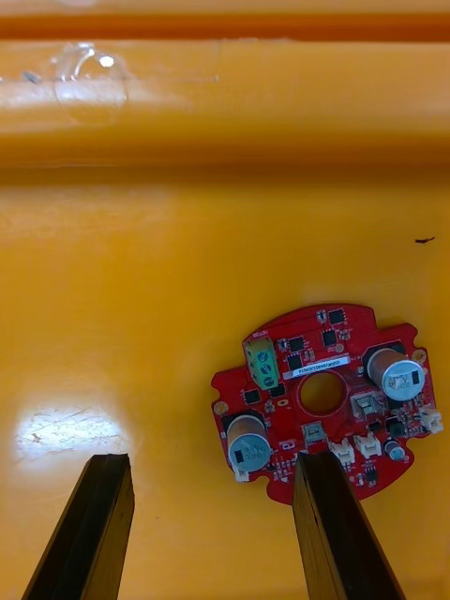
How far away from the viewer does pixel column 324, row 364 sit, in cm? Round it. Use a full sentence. Pixel column 324, row 364 is at a depth of 15 cm.
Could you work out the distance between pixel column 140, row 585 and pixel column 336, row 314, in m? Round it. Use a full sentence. In the real scene, pixel column 140, row 585 and pixel column 336, row 314 are separated by 0.18 m, point to point.
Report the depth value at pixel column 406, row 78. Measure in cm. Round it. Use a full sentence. Measured from the camera, pixel column 406, row 78 is 7 cm away.
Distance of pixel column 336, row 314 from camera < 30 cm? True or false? true
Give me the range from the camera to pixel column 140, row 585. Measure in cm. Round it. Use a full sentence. From the viewpoint of this photo, pixel column 140, row 585 is 19 cm away.
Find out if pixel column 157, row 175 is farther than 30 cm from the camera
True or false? false
